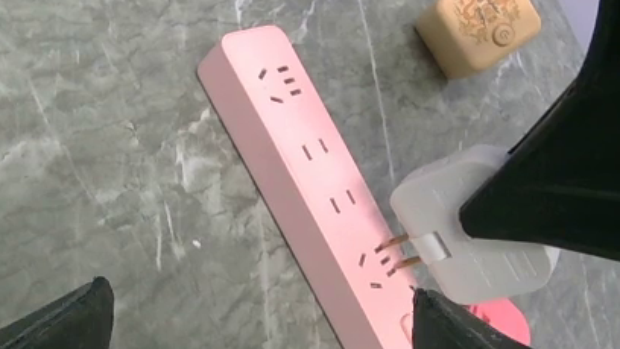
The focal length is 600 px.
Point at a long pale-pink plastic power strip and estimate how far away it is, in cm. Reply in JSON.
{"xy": [253, 76], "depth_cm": 27.1}
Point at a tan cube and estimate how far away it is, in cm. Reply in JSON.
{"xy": [479, 23], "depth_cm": 38.5}
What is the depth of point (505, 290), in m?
0.25
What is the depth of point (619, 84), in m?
0.17
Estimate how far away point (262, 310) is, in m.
0.27
